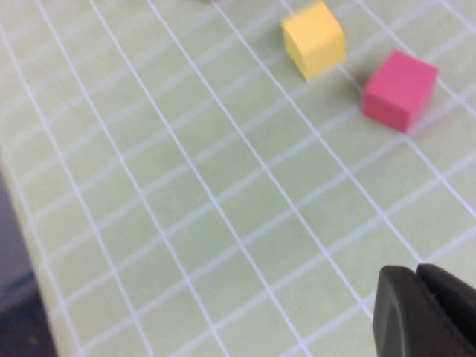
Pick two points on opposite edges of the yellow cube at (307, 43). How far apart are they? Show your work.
Actual span ≈ 4.9 cm
Edge pixels: (288, 54), (341, 26)
Span in pixels = √((341 − 288)² + (54 − 26)²) = 60 px
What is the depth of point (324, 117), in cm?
34.8
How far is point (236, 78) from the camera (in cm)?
38.0
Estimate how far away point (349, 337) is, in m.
0.289
